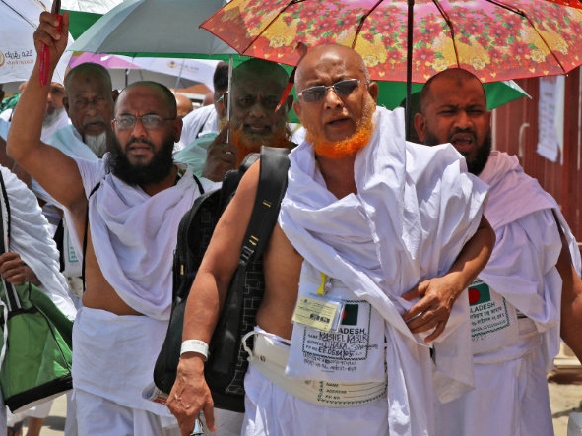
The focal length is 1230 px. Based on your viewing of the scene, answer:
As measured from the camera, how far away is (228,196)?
3956 mm

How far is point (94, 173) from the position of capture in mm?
5081

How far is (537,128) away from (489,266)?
6.46m

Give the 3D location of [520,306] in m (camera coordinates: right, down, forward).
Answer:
(0.79, 0.30, 4.34)

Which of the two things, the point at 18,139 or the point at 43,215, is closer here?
the point at 18,139

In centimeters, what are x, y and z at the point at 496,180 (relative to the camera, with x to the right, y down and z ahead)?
(75, -14, 454)

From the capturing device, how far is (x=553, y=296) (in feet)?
14.6

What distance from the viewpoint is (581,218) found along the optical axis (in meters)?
9.28

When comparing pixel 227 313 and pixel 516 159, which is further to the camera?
pixel 516 159

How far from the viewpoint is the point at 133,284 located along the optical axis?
4.92 metres

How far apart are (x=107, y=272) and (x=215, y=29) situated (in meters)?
1.12

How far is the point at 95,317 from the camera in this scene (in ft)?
16.3

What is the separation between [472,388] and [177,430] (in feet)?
4.83

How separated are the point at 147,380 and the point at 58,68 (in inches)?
248

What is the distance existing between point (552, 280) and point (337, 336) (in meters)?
1.15

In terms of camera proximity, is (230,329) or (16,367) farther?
(16,367)

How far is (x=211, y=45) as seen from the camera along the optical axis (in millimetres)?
6228

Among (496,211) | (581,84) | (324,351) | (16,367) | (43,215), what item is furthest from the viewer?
(581,84)

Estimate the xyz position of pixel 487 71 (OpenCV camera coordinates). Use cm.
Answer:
(82, -61, 518)

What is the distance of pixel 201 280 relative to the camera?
373cm

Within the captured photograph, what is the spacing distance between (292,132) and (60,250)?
4.66 ft

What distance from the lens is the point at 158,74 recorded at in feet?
42.8

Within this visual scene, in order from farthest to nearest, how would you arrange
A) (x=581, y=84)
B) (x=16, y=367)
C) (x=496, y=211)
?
(x=581, y=84) > (x=16, y=367) > (x=496, y=211)
